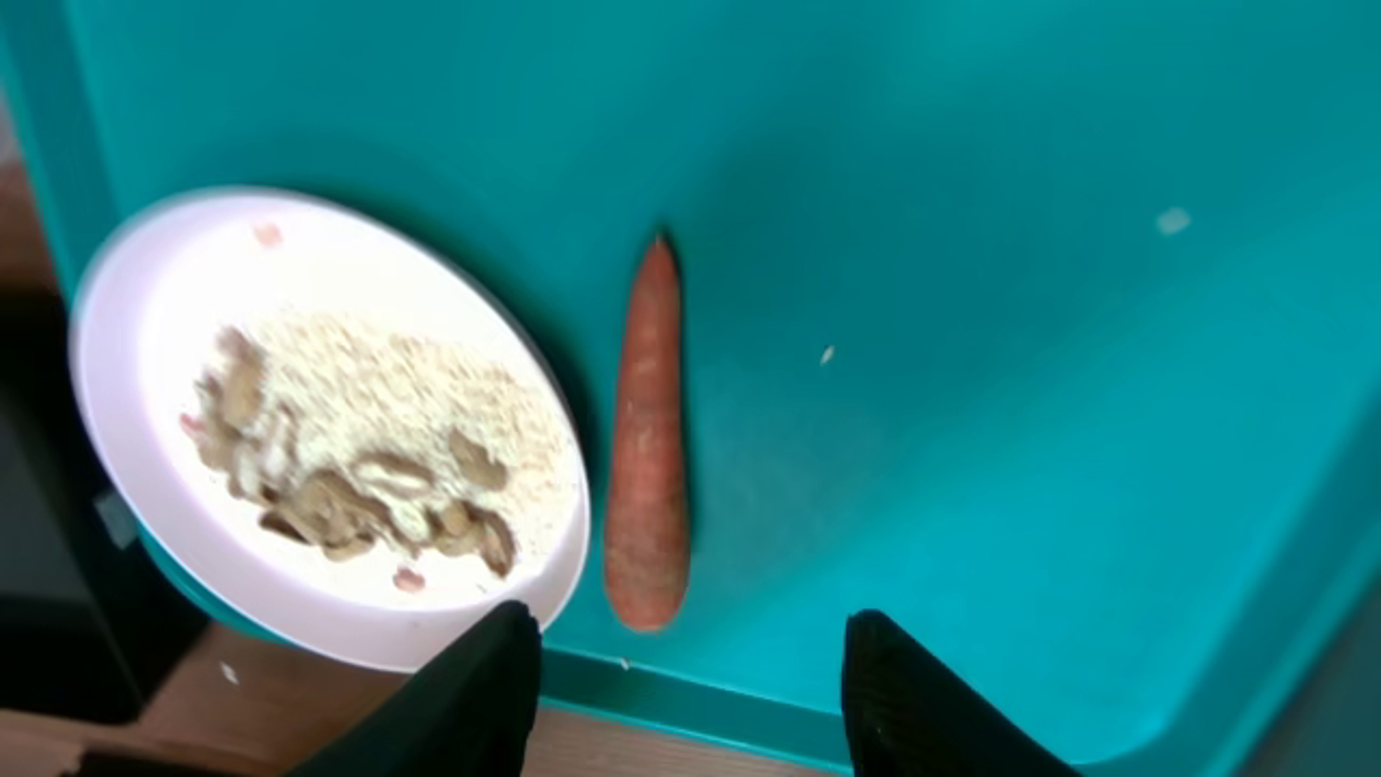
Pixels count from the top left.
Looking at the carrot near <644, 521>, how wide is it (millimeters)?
Roughly 19 millimeters
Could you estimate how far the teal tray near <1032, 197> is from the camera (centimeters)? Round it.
Roughly 18 centimeters
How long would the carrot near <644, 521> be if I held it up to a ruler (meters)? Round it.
Roughly 0.12 meters
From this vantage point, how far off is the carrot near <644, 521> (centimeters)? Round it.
Roughly 22 centimeters
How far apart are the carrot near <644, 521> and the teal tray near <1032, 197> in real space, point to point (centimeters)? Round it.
Roughly 14 centimeters
